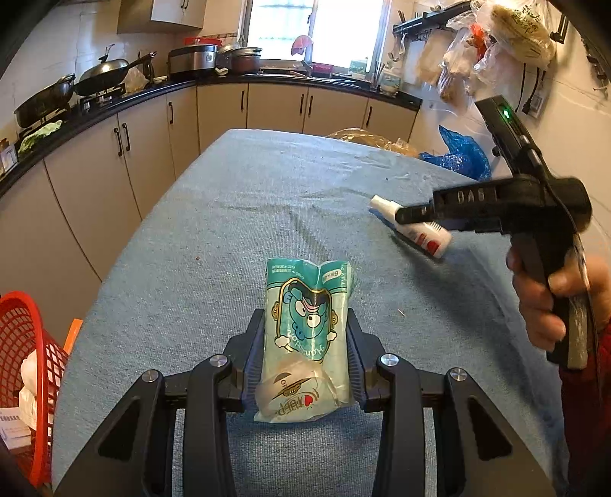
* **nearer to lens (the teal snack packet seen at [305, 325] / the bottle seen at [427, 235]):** the teal snack packet
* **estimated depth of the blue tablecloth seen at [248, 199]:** 24.0 centimeters
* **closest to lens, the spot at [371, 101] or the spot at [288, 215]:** the spot at [288, 215]
